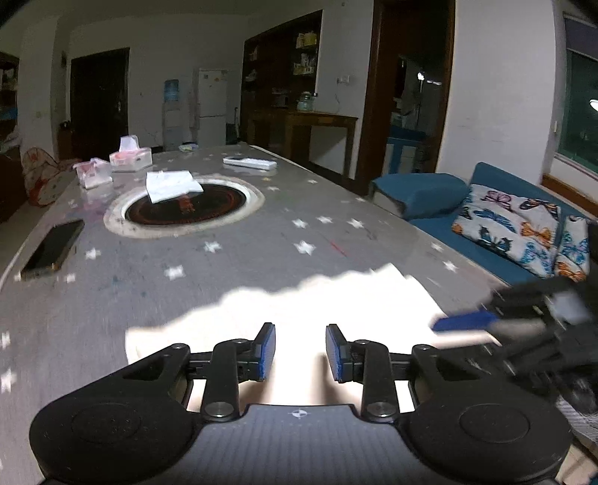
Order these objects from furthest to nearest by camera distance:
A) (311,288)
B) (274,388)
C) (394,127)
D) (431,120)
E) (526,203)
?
(431,120), (394,127), (526,203), (311,288), (274,388)

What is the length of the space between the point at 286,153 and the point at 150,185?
1884 mm

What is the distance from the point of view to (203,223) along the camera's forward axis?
421 millimetres

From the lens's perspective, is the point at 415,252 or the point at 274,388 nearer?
the point at 274,388

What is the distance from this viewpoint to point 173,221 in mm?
424

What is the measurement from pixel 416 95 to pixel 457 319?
4.127 m

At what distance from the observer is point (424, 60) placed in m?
2.871

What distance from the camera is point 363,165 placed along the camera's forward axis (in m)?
2.521

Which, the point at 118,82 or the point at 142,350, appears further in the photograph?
the point at 118,82

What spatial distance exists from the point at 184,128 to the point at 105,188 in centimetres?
439.3

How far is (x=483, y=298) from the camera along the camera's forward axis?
30.3 centimetres

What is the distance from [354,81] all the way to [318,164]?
3.583ft

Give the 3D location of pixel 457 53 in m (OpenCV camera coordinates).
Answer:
(1.112, -1.485, 1.311)

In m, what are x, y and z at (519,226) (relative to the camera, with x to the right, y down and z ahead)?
(1.148, -0.188, 1.122)

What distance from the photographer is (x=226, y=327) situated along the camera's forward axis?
0.228 m

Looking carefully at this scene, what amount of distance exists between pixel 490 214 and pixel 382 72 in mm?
1719

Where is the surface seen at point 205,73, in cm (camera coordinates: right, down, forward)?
(-153.2, -301.9, 348.9)

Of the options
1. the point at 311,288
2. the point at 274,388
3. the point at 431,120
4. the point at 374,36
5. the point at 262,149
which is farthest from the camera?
the point at 431,120

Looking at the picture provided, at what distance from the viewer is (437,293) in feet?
1.009

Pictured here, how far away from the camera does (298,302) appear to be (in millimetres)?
265

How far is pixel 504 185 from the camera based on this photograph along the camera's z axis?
1.284 metres

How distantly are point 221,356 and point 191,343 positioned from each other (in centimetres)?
13.5

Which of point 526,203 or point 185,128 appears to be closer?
point 526,203
